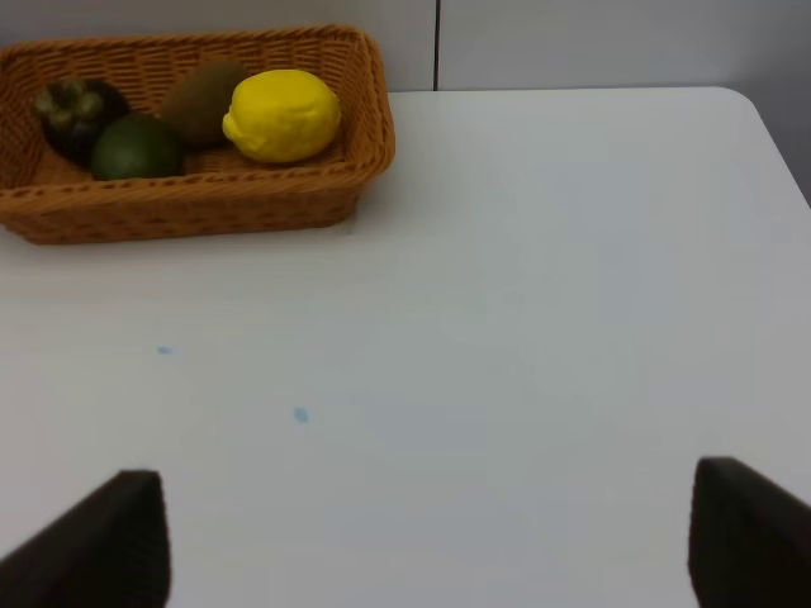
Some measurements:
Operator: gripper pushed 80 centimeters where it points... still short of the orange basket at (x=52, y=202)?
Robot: no
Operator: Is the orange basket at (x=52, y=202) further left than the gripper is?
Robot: yes
